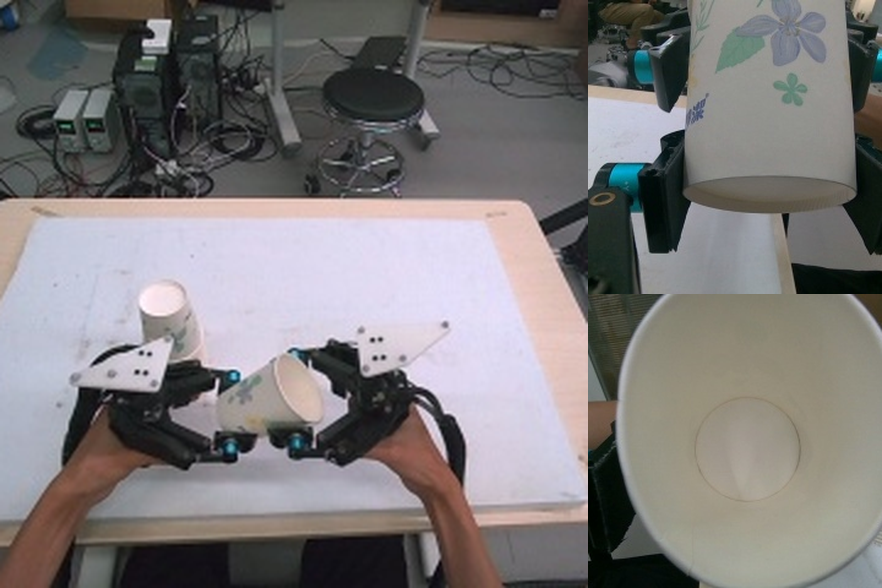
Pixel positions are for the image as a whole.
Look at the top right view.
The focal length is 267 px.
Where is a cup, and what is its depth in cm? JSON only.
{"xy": [768, 110], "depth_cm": 7.4}
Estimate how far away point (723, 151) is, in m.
0.074
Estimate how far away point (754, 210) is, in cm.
10.4
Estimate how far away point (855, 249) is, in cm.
118.8
